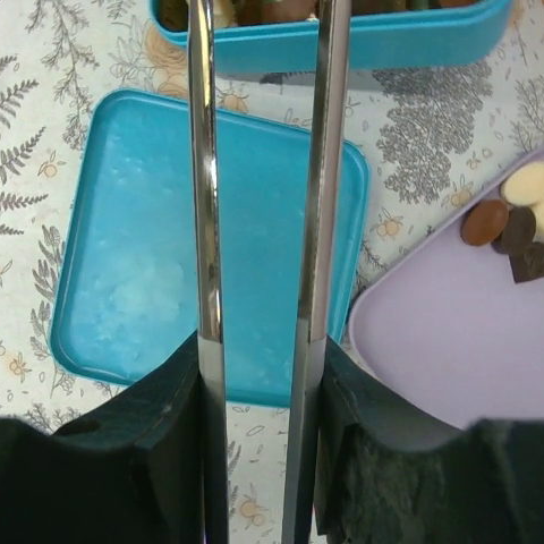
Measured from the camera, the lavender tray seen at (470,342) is 354mm away.
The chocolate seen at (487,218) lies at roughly 334mm from the camera.
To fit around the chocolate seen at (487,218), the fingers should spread 26mm.
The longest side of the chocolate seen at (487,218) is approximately 38mm.
